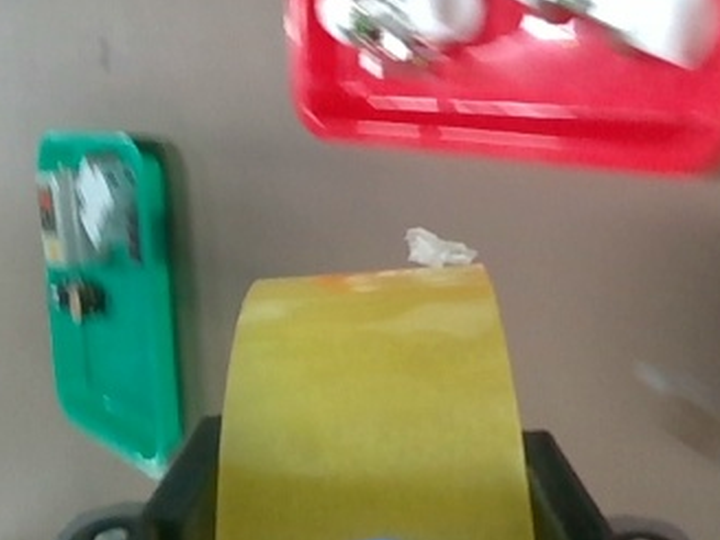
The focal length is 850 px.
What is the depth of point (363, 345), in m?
0.14
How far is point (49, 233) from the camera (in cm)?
88.5
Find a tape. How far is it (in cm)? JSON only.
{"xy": [376, 527], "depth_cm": 12.6}
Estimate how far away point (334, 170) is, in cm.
61.9
